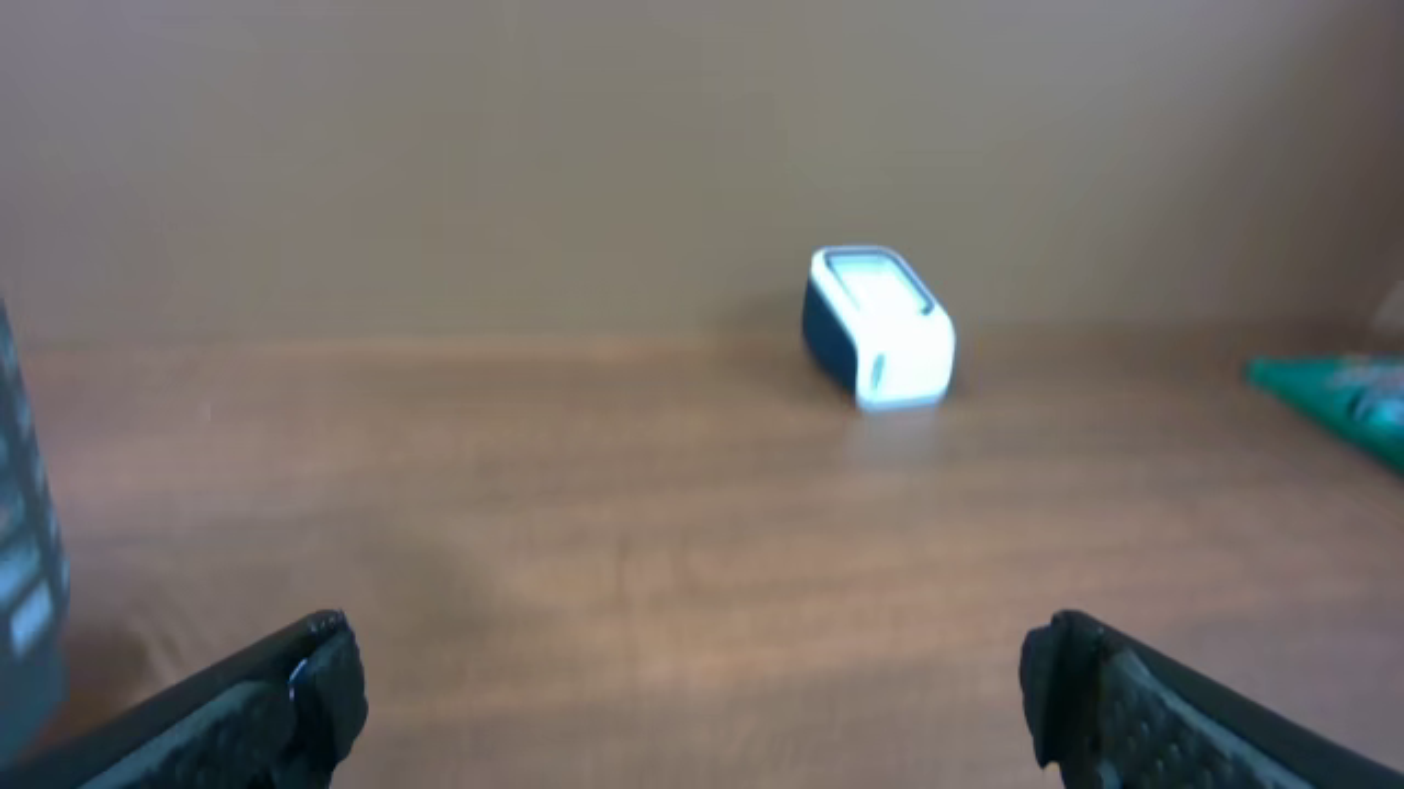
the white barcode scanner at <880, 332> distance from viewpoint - 532 mm
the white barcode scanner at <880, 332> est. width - 119 mm
